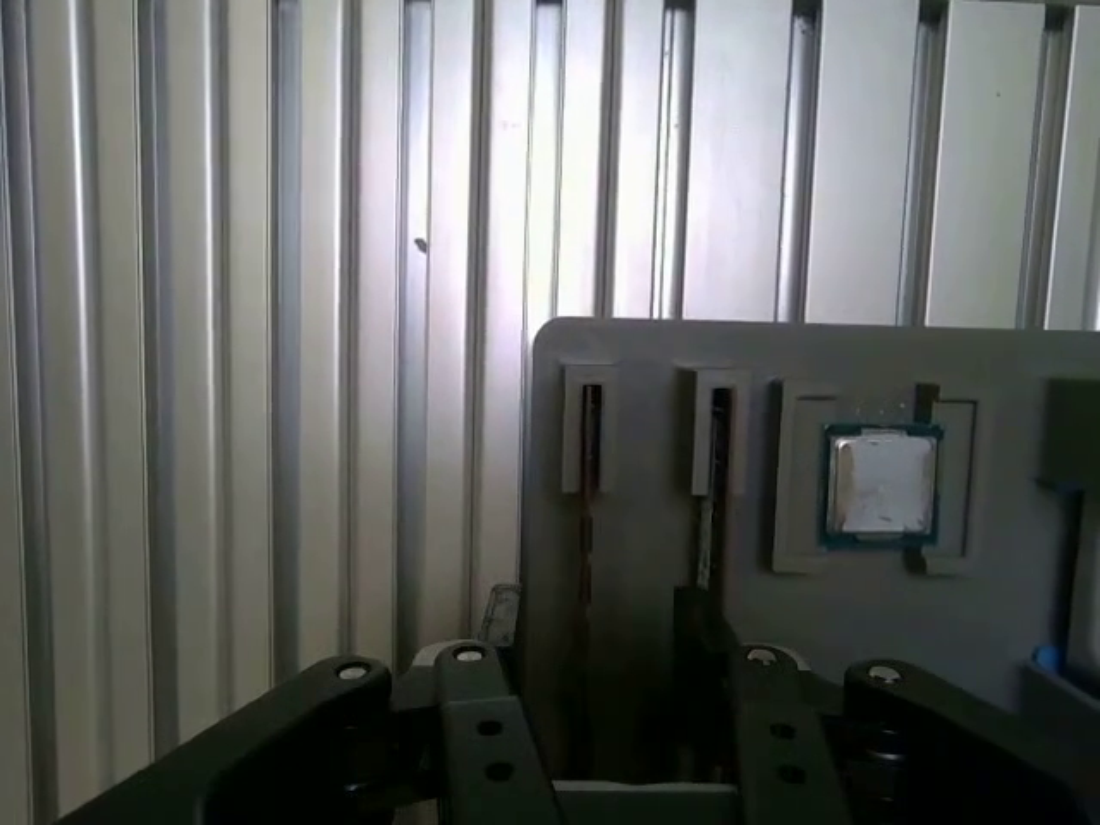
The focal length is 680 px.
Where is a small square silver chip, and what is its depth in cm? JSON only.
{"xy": [880, 483], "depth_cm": 19.9}
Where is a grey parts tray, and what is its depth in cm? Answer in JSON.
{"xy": [653, 361], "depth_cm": 20.6}
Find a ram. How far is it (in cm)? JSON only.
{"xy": [585, 518], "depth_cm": 20.8}
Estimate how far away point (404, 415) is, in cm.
21.4
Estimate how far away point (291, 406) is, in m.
0.213
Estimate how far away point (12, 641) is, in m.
0.218
